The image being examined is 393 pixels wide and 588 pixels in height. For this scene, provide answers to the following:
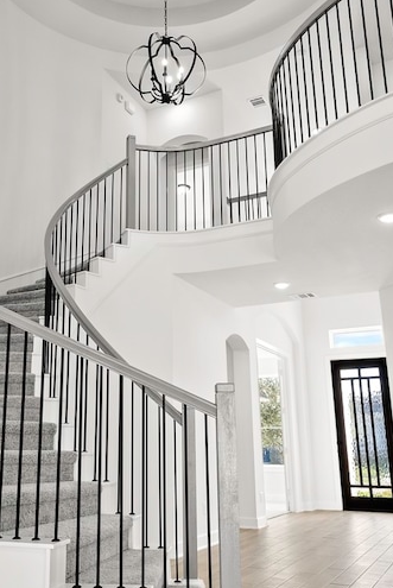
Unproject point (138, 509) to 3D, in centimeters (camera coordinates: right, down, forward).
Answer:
(-55, 195, 615)

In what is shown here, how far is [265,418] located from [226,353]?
154 inches

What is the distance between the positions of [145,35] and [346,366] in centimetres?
634

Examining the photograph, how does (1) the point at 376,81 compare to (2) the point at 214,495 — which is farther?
(1) the point at 376,81

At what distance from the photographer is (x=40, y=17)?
8428mm

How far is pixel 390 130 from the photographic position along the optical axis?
14.6 feet

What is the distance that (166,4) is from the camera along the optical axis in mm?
8855

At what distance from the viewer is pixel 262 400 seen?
12.1 meters

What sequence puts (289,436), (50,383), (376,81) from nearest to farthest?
(50,383)
(376,81)
(289,436)

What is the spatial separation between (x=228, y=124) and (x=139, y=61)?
1.80 m

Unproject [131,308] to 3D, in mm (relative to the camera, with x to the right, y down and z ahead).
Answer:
(-719, 138, 6976)

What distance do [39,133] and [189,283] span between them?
292 centimetres

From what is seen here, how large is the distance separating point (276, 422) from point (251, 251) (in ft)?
18.8

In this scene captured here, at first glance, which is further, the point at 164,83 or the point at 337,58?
the point at 337,58

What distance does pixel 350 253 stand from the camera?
21.3ft

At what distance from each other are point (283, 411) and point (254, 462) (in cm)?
227

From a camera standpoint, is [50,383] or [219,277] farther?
[219,277]

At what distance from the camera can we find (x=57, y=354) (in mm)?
5121

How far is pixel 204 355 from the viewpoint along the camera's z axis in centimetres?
769

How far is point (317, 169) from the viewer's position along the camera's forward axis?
16.5ft

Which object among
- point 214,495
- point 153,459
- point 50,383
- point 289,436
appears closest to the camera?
point 50,383

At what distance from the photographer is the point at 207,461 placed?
335 centimetres

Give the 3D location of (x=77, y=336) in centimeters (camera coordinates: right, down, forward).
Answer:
(-111, 38, 593)
